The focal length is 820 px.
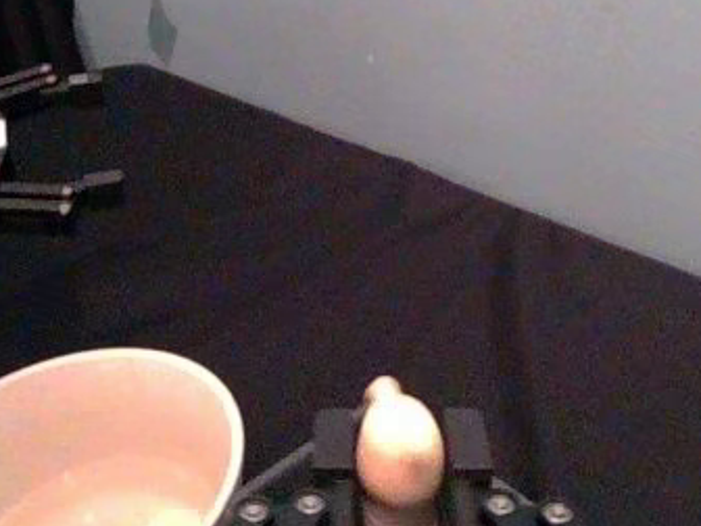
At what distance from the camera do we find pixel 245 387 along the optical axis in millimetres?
427

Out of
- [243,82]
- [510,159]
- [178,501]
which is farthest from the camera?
[243,82]

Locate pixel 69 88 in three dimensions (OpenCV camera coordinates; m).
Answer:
(-0.149, -0.093, 0.430)

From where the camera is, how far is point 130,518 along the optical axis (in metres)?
0.348

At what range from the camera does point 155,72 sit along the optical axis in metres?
0.875

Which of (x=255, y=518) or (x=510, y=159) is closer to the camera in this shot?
(x=255, y=518)

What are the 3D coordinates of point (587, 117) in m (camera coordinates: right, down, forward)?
(0.140, -0.086, 0.478)

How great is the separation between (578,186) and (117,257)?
30.3cm

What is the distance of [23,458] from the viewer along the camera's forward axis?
0.340m

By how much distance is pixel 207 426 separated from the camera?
329 millimetres

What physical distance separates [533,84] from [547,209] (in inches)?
3.40

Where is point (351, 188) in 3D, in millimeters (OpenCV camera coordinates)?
(1, -54, 590)

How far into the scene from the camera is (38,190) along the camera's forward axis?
38.3 cm

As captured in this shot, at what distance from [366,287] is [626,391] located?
0.528 feet

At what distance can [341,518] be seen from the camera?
13.9cm

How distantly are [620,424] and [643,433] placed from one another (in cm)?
1.0

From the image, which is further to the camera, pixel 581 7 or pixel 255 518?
pixel 581 7

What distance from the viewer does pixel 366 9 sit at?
0.584 m

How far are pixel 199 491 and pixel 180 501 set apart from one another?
12 mm

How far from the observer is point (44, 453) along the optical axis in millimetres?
345

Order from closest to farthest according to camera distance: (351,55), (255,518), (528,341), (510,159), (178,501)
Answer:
1. (255,518)
2. (178,501)
3. (528,341)
4. (510,159)
5. (351,55)

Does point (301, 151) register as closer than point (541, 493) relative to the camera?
No

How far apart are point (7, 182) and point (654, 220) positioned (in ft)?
1.151
